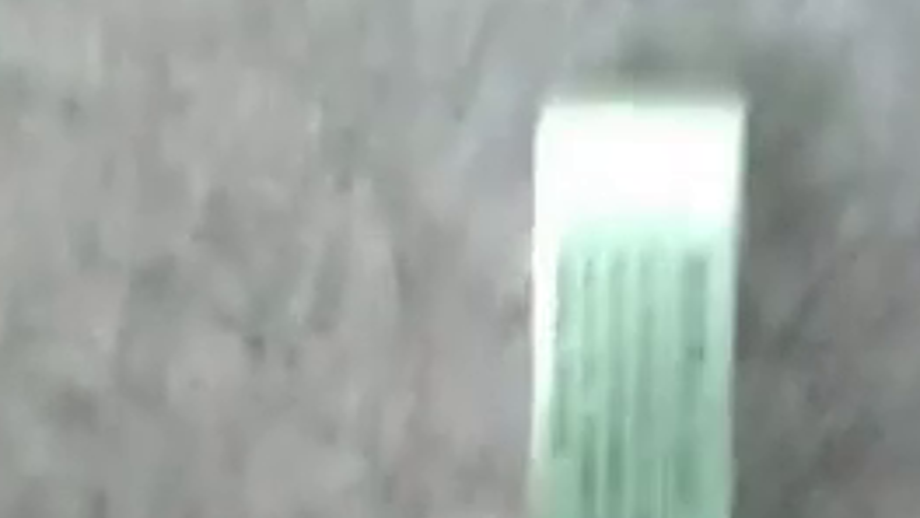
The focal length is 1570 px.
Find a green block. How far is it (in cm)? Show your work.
Position in the image: (638, 456)
Edges: (531, 460), (734, 464)
Size in pixels = sqrt((734 - 531)**2 + (464 - 460)**2) = 203 px
Real size ~ 1.7 cm
Distance = focal length * real size / size in pixels = 1570 * 1.7 / 203 = 13.1 cm
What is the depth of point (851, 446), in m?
0.141
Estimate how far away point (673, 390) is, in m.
0.131
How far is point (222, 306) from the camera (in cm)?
13.6
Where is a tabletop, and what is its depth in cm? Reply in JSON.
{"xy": [40, 33], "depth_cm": 13.0}
